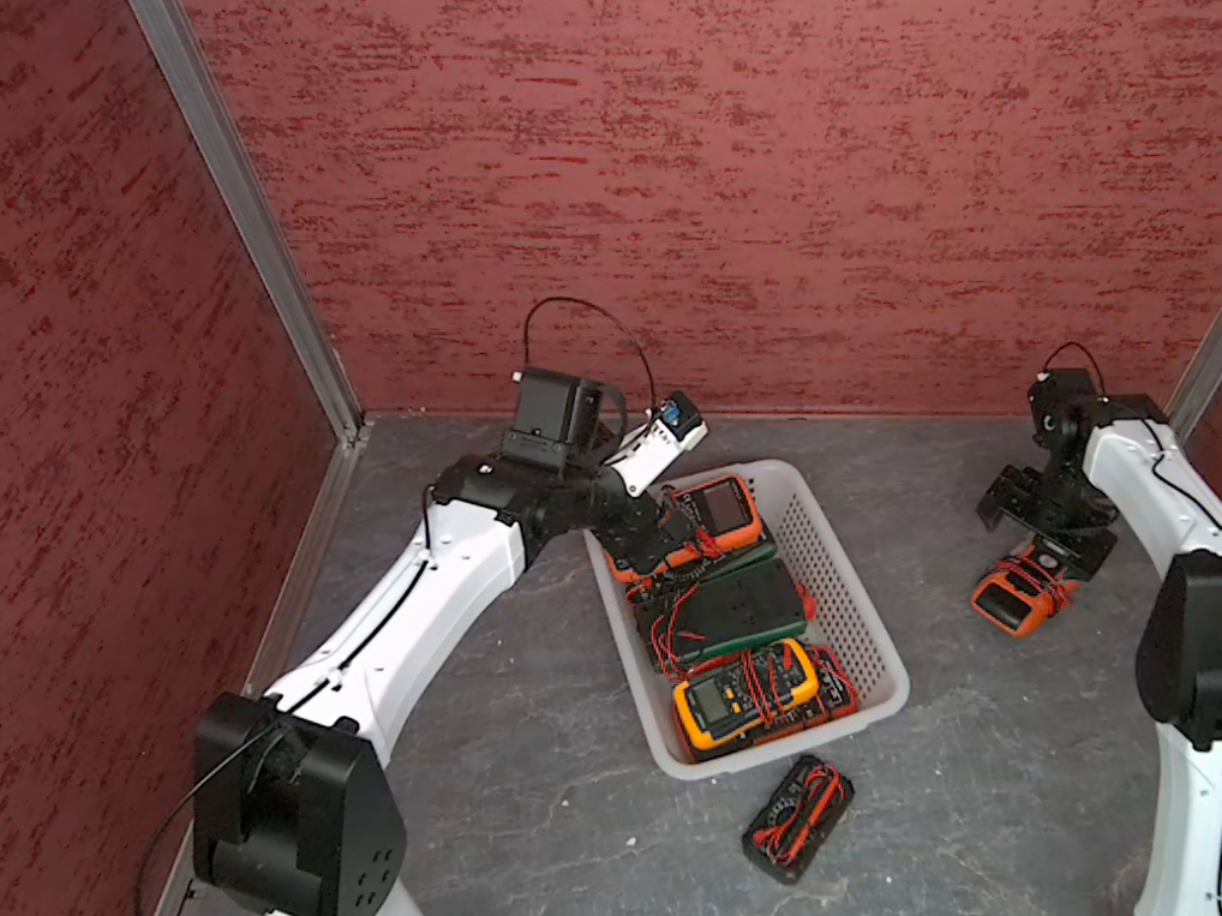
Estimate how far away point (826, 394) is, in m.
1.25
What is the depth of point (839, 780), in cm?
87.3
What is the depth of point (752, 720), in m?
0.87
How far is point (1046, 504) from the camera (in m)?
0.87
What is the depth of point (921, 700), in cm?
96.5
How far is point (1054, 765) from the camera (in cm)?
92.2
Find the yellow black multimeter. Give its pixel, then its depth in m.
(724, 698), 0.879 m
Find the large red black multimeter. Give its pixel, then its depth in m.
(806, 684), 0.877 m
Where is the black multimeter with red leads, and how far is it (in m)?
(808, 796), 0.858 m
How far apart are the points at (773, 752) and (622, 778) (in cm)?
18.2
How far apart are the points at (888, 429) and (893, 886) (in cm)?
62.0
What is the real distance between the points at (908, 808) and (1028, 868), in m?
0.12
